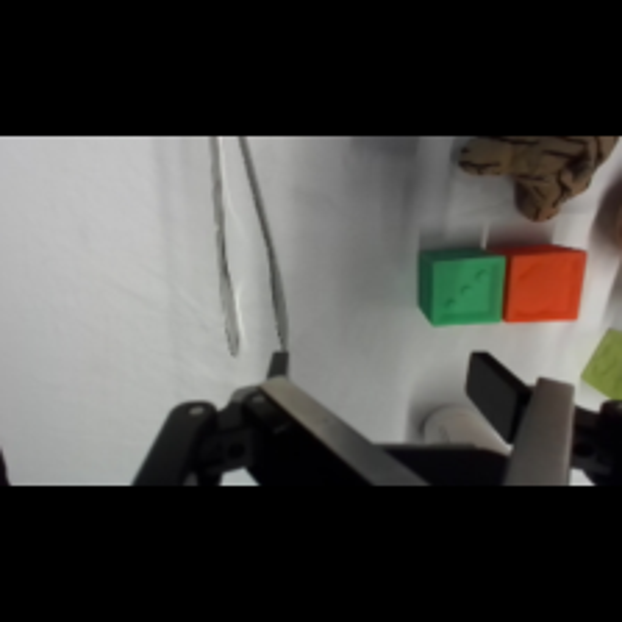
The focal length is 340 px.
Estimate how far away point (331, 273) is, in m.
0.325
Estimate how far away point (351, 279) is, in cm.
32.5
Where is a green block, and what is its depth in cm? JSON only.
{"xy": [462, 284], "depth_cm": 26.4}
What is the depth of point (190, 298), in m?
0.344
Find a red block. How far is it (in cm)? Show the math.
Position in the image: (545, 281)
Endpoints: (506, 283), (581, 283)
Size in the image = 581 − 506 = 75 px
Physical size ≈ 5.6 cm
Depth = focal length × physical size ÷ size in the image = 340 × 5.6 ÷ 75 = 25.4 cm
